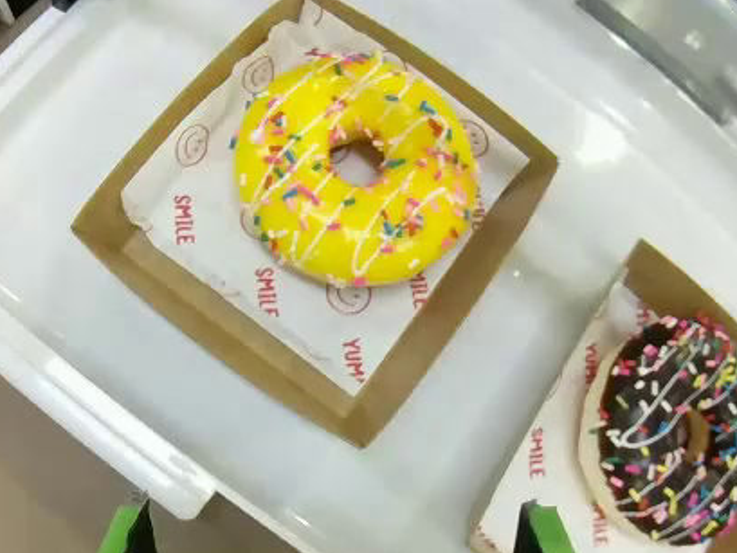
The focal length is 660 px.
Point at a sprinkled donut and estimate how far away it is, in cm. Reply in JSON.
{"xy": [346, 235], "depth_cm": 22.4}
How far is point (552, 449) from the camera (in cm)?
24.8
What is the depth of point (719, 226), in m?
0.280
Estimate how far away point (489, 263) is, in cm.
23.8
